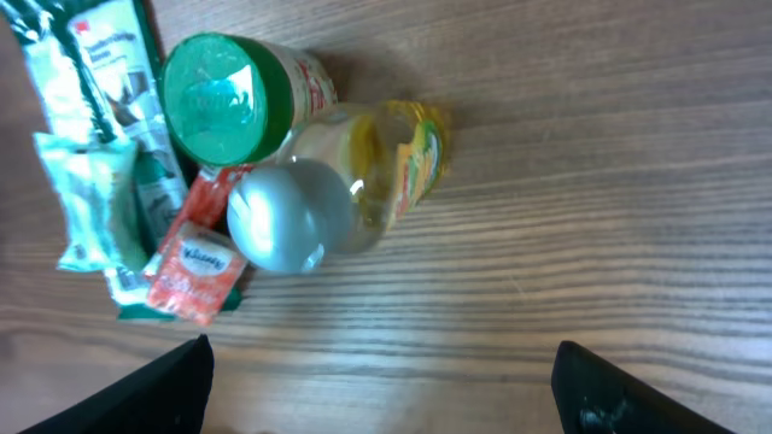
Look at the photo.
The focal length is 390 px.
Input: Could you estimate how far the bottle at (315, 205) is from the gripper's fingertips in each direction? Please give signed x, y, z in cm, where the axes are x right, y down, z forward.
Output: (-1.8, -3.8, 1.4)
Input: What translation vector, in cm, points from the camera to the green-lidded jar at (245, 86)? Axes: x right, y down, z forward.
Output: (-6.6, -6.3, 18.7)
